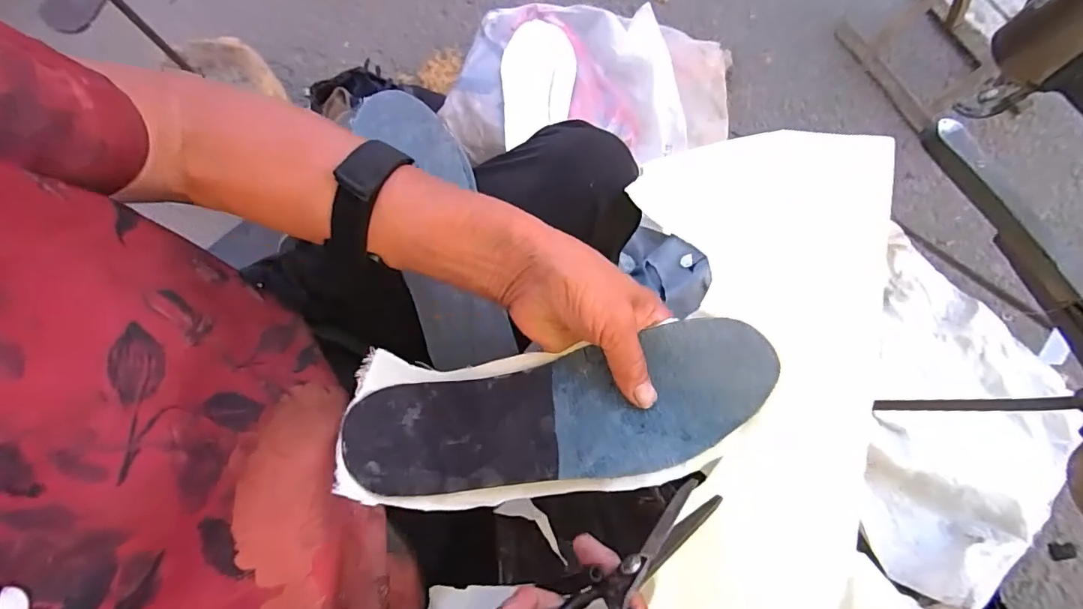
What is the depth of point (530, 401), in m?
0.29
